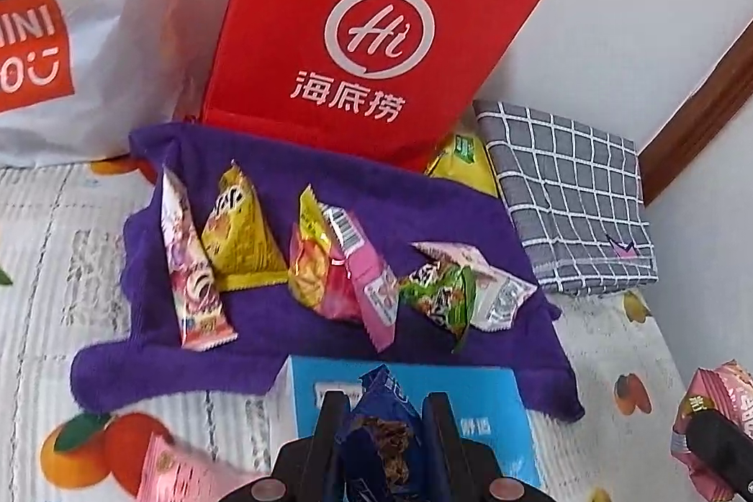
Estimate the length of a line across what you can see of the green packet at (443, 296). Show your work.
Real span ≈ 5.0 cm
Edge pixels: (427, 316), (470, 267)
Apparent span = √((470 − 427)² + (316 − 267)²) = 65 px
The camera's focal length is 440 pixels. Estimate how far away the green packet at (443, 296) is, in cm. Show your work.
Distance = focal length × real span ÷ apparent span = 440 × 5.0 ÷ 65 = 33.8 cm
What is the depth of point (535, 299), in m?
0.39
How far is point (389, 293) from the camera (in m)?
0.28
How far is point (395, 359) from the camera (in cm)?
32.1
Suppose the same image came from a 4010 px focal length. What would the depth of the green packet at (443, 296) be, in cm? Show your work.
Distance = focal length × real span ÷ apparent span = 4010 × 5.0 ÷ 65 = 308.5 cm
